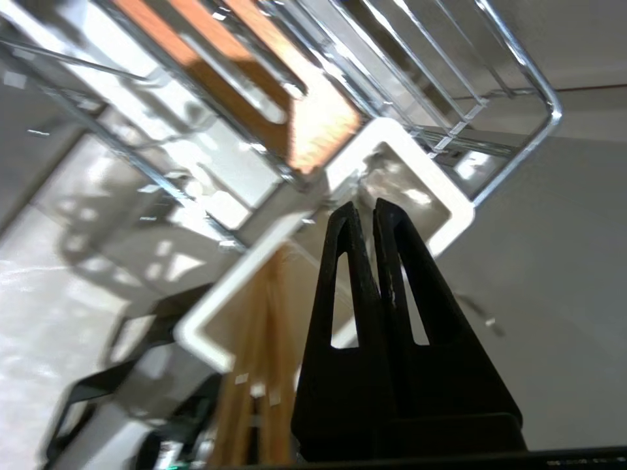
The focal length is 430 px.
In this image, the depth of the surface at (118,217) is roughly 80.1cm.
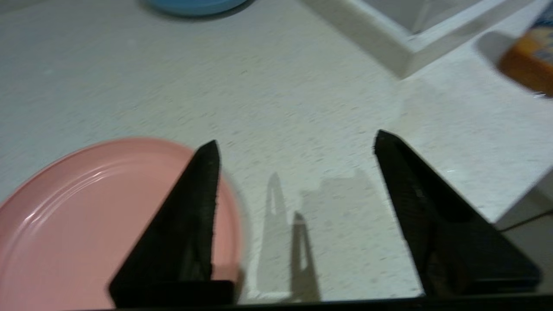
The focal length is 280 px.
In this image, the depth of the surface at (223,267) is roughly 22.0cm.
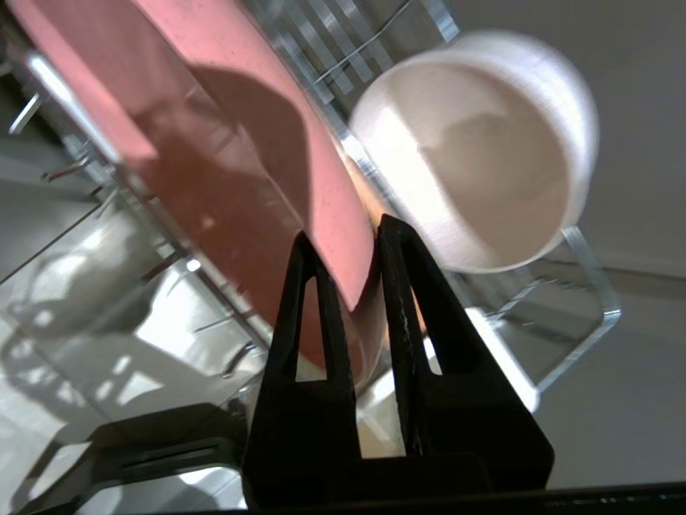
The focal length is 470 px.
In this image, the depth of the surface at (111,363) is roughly 76.7cm.
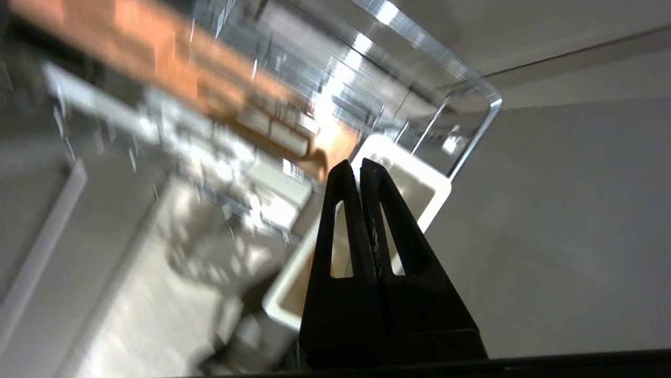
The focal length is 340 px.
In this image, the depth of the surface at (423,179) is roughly 26.3cm.
